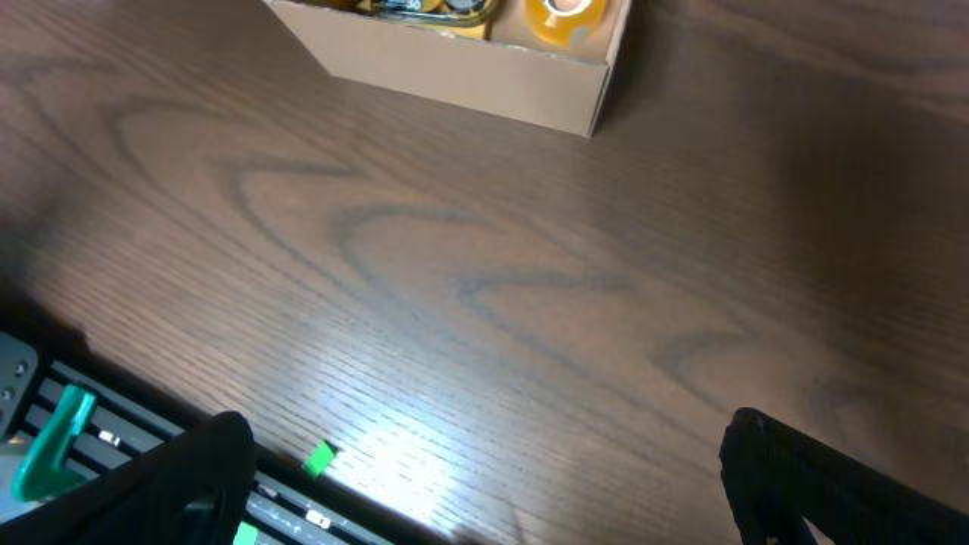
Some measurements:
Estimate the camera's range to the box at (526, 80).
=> 27.3 centimetres.
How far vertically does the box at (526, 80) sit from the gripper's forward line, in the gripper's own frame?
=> Up 5.4 centimetres.
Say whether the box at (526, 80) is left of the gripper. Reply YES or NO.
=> NO.
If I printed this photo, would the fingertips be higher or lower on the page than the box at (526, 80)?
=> Lower.
